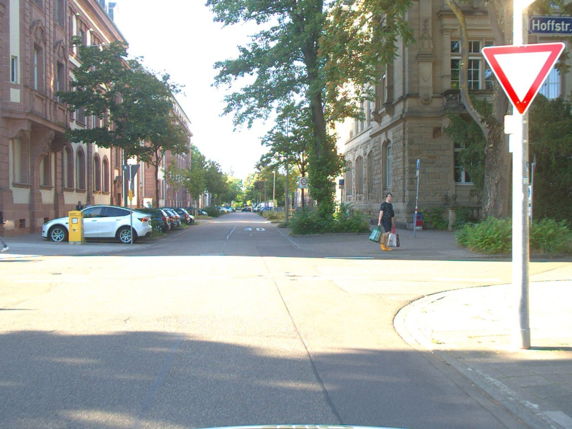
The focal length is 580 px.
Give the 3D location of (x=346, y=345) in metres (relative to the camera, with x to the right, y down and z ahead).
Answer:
(0.69, 1.41, 6.56)

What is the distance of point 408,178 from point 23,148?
20366 mm

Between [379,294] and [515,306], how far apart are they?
236 centimetres

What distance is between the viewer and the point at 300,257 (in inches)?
687

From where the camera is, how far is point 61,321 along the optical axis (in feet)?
25.7

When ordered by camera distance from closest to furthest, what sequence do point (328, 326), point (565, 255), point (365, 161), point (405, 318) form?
point (328, 326) < point (405, 318) < point (565, 255) < point (365, 161)

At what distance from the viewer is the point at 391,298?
10.1 m

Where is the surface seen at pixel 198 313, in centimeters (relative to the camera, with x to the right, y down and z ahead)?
(-126, 135, 828)

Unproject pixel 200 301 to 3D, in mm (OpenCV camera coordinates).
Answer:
(-1395, 1356, 9388)

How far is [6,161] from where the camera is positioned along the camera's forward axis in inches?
1046

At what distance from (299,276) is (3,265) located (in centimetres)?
835

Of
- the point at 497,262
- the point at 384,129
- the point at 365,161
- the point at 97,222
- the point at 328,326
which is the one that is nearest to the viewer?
the point at 328,326

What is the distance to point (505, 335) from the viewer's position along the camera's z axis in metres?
6.95

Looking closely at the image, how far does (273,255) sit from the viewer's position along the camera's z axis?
58.3 ft

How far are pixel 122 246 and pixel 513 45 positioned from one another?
19.4 m

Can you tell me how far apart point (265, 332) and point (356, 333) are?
113 centimetres

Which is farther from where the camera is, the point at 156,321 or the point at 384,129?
the point at 384,129

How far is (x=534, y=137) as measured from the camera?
23806mm

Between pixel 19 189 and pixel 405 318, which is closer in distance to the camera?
pixel 405 318

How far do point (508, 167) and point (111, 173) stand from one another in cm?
3363

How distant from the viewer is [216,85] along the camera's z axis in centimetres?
3184

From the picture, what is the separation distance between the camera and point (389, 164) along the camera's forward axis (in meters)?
37.1
